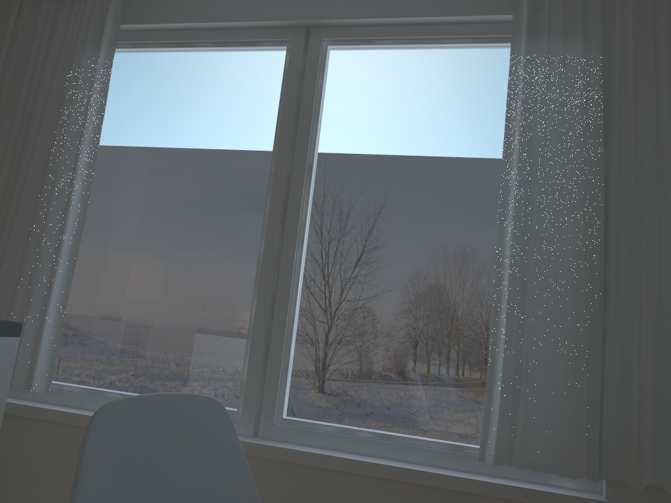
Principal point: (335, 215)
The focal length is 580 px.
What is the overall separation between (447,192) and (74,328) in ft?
6.22

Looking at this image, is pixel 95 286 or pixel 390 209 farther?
pixel 95 286

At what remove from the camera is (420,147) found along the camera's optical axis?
2.61m

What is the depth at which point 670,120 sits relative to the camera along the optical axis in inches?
88.3

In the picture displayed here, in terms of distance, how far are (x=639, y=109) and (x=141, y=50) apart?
2412 millimetres

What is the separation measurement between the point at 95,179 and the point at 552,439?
2.40 metres

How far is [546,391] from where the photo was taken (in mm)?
2087

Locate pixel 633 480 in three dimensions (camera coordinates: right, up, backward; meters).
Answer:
(1.01, -0.90, -1.97)

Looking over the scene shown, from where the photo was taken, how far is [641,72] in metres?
2.31

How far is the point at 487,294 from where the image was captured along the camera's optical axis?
7.90ft

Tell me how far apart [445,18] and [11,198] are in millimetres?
2239

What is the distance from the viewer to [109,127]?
3.02m

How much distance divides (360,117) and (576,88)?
935mm

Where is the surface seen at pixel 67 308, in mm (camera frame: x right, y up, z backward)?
(-1317, -458, -2847)

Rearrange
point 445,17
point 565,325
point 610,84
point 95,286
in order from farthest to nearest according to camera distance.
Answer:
point 95,286 > point 445,17 > point 610,84 > point 565,325

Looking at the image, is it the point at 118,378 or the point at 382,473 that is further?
the point at 118,378

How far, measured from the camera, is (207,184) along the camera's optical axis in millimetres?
2819

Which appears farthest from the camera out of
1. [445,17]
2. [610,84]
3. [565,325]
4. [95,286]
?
[95,286]

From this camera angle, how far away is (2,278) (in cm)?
272

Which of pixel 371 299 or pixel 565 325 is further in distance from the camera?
pixel 371 299

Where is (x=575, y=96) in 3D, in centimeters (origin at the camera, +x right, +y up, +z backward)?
(96, 48, -233)

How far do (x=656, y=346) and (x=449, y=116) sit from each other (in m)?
1.23

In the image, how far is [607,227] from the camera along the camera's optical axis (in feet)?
7.27
